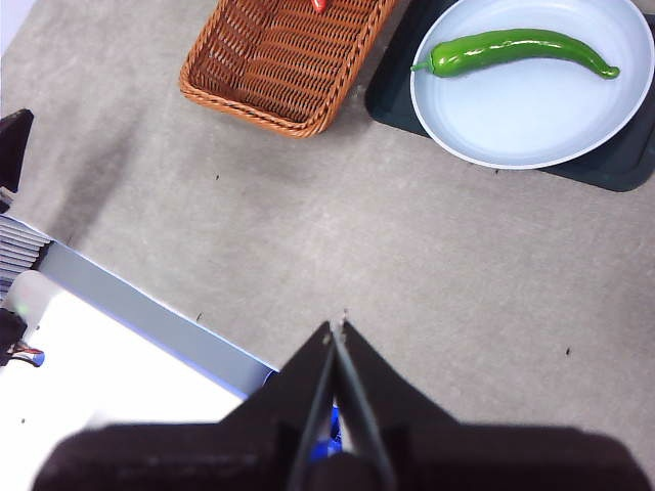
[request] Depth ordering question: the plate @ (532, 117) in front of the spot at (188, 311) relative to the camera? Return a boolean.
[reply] True
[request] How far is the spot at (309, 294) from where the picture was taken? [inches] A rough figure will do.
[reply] Approximately 18 in.
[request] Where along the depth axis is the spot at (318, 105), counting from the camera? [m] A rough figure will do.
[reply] Approximately 0.49 m.
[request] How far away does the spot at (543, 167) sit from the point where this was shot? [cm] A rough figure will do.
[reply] Approximately 38 cm.
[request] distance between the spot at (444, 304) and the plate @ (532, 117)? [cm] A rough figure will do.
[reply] Approximately 19 cm.
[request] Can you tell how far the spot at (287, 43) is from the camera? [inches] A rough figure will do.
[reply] Approximately 21 in.
